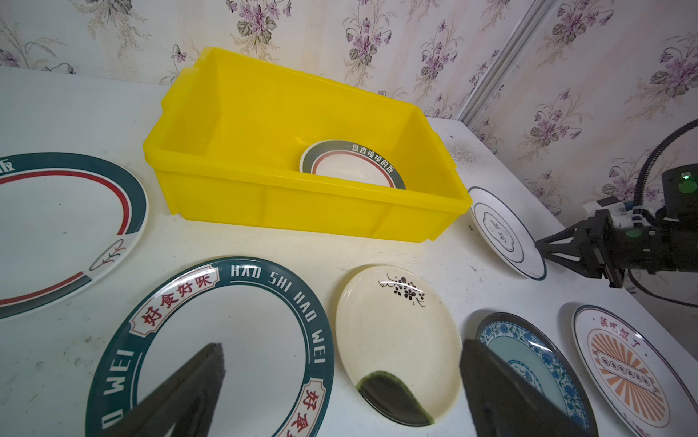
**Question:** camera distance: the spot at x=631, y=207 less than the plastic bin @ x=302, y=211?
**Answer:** no

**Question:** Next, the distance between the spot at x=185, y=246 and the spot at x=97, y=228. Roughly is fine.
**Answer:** 84 mm

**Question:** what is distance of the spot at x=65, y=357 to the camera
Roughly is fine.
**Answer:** 189 mm

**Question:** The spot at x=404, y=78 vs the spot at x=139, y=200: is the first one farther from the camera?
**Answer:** yes

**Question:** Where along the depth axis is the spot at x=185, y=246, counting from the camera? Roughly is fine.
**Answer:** 272 mm

